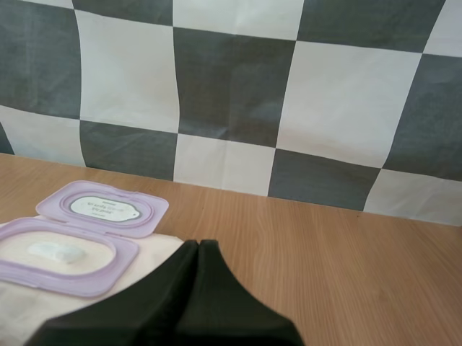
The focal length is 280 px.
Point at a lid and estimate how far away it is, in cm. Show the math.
Pixel: (99, 208)
Endpoints: (49, 196), (158, 221)
Span in the image = sqrt((158 - 49)^2 + (221 - 196)^2) = 112 px
Actual span: about 10.7 cm
Distance from the camera = focal length * actual span / span in the image = 280 * 10.7 / 112 = 26.8 cm
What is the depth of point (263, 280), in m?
0.296
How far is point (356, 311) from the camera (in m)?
0.275
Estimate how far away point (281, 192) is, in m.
0.448
